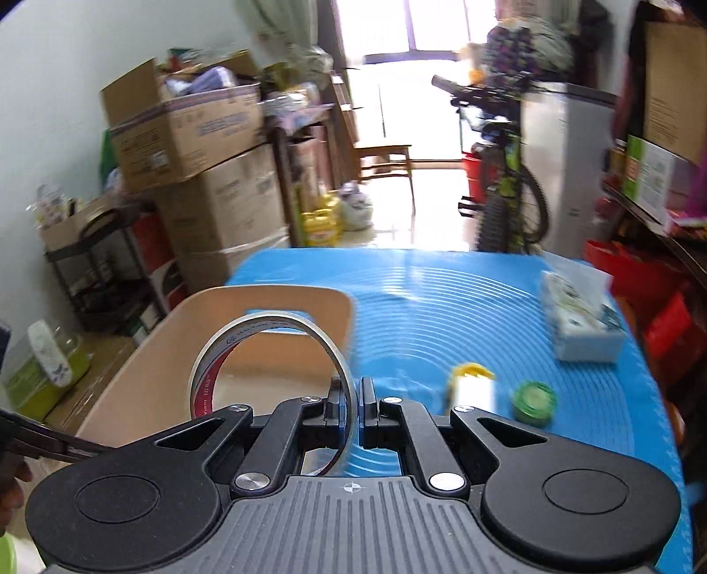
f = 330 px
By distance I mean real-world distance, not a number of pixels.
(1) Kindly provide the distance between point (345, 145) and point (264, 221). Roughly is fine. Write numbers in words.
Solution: one hundred centimetres
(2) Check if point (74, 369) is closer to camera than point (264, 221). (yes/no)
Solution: yes
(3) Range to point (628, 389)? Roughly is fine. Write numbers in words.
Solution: twenty-eight centimetres
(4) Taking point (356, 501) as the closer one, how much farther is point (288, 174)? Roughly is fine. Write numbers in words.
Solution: one hundred nineteen centimetres
